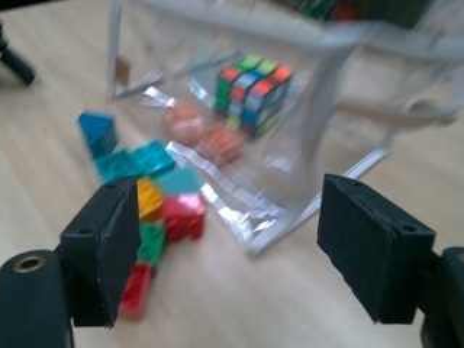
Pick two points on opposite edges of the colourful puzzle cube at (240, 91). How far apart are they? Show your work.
Actual span ≈ 7.2 cm
Edges: (217, 83), (281, 106)
Apparent span = √((281 − 217)² + (106 − 83)²) = 68 px
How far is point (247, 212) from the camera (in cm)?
27.1
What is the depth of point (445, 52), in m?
0.120
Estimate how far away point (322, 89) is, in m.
0.117
